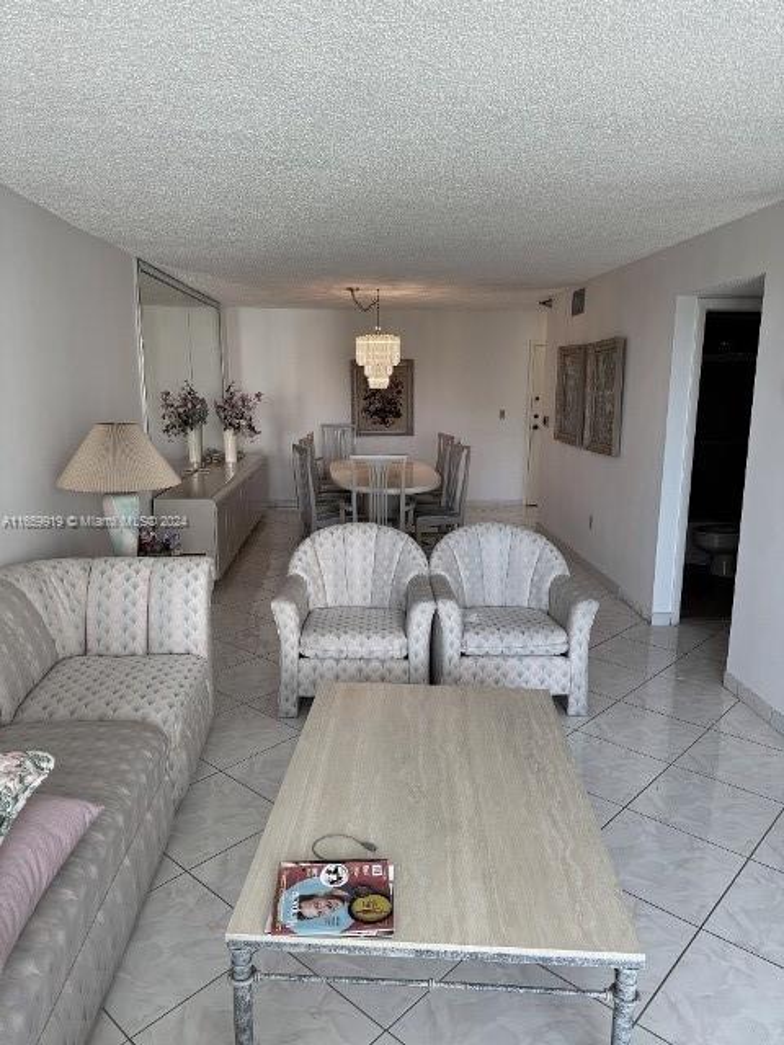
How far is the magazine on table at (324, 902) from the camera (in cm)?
153.4
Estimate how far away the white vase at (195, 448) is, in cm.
635.2
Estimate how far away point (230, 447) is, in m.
6.938
